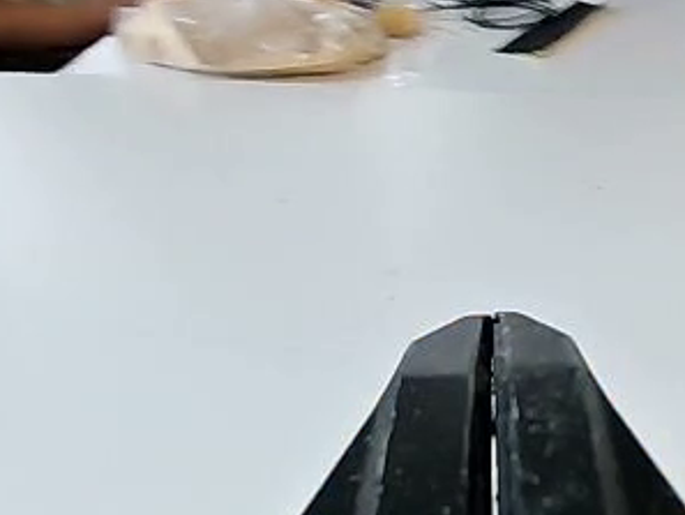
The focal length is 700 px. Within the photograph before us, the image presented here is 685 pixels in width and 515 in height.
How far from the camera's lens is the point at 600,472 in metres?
0.06

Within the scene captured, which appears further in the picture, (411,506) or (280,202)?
(280,202)

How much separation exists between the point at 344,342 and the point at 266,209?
0.13 m

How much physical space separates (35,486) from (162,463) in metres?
0.04

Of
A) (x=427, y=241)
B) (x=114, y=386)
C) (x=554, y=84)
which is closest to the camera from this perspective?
(x=114, y=386)

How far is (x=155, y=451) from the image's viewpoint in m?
0.26

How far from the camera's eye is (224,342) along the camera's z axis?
30.3 cm

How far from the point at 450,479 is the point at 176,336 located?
259mm

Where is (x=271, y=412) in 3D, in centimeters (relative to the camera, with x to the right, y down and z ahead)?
(-2.6, 5.8, 26.7)

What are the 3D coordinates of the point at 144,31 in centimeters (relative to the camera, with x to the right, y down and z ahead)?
(-14.6, -17.1, 57.9)

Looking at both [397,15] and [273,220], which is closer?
[273,220]

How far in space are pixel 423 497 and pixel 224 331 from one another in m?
0.26

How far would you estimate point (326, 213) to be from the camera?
390 millimetres

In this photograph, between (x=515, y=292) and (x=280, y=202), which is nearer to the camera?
(x=515, y=292)

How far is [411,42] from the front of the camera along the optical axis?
0.65 m

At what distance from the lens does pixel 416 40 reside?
2.146 feet

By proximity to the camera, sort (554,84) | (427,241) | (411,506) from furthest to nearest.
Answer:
(554,84) > (427,241) > (411,506)

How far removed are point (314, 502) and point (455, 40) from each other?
25.11 inches

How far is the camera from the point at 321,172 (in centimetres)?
43.2

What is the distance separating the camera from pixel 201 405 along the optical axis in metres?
0.27

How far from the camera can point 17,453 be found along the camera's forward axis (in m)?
0.26

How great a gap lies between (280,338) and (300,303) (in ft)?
0.08

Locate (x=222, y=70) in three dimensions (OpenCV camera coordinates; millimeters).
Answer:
(-86, -139, 557)
